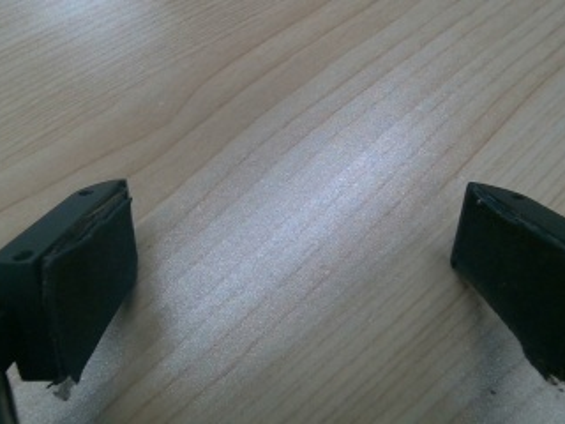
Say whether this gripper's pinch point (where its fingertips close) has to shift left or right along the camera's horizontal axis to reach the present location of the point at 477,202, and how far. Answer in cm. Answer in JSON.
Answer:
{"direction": "right", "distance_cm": 3.6}

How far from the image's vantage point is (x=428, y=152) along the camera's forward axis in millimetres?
122

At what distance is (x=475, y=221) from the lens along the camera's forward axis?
86 mm

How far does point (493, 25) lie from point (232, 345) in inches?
5.82

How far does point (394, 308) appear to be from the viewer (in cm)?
10.2

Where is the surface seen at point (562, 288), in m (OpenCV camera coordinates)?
(0.044, 0.012, 0.062)

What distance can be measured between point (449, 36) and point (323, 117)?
6.2 cm

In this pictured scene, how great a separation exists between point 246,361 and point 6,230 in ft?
0.25

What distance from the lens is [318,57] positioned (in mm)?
135

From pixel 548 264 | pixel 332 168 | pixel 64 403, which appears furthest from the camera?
pixel 332 168

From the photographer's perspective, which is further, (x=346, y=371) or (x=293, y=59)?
(x=293, y=59)

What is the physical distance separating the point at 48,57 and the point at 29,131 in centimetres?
3.0

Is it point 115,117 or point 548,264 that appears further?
point 115,117

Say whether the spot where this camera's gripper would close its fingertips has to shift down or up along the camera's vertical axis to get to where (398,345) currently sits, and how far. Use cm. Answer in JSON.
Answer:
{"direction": "down", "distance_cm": 3.2}

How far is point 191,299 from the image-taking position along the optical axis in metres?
0.10

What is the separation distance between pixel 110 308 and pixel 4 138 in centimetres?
7.3

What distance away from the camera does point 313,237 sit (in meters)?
0.11

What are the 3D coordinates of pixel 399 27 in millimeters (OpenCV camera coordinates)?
(43, -68, 143)

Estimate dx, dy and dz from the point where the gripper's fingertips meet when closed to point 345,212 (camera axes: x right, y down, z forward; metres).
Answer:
(0.012, -0.002, 0.000)

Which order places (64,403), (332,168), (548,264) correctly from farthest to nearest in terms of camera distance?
(332,168) → (64,403) → (548,264)

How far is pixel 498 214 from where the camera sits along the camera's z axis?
0.259ft

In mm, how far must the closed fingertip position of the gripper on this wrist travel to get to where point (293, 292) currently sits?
22

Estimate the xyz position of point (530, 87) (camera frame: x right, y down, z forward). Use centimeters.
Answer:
(8.6, -4.3, 13.5)

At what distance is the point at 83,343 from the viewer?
0.235 ft

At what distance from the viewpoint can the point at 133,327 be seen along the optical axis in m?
0.10

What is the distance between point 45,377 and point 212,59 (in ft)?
0.35

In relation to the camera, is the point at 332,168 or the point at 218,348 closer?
the point at 218,348
